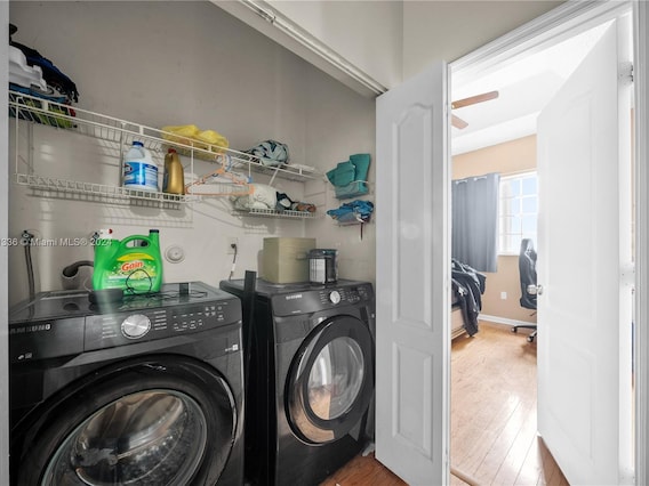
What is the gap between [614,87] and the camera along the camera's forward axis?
40.1 inches

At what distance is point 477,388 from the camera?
2240 mm

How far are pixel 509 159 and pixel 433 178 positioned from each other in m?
3.86

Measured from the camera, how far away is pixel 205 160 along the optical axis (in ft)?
5.39

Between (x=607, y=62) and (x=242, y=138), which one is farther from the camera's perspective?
(x=242, y=138)

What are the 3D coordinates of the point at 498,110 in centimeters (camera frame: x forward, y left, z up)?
(307, -202, 153)

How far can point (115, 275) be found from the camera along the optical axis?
1070 millimetres

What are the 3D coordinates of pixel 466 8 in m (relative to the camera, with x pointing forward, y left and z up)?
(1.24, -0.66, 1.09)

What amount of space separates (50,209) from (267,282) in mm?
1018

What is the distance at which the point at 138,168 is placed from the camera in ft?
3.87

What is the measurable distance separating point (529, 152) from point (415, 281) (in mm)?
3939

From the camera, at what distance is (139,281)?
1.13m

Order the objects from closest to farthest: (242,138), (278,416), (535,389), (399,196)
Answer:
(278,416), (399,196), (242,138), (535,389)

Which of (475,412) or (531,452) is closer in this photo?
(531,452)

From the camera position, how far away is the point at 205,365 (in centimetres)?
95

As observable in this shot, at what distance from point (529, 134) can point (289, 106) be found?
365 centimetres

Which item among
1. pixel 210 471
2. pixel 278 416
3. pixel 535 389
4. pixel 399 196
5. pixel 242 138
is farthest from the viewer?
pixel 535 389

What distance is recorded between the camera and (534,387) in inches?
86.9

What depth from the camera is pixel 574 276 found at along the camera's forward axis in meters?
1.27

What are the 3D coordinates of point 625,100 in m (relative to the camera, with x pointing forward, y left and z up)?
(1.00, -1.15, 0.54)

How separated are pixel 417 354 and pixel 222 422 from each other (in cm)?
87

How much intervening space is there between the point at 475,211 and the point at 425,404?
3942 mm
